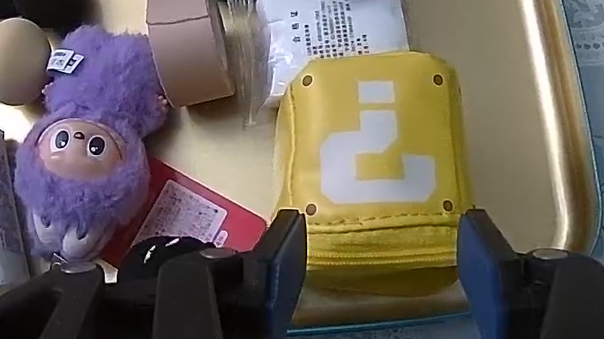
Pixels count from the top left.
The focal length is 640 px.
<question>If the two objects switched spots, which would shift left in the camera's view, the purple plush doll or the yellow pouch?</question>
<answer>the yellow pouch</answer>
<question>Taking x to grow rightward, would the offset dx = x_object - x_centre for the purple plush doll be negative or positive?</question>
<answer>negative</answer>
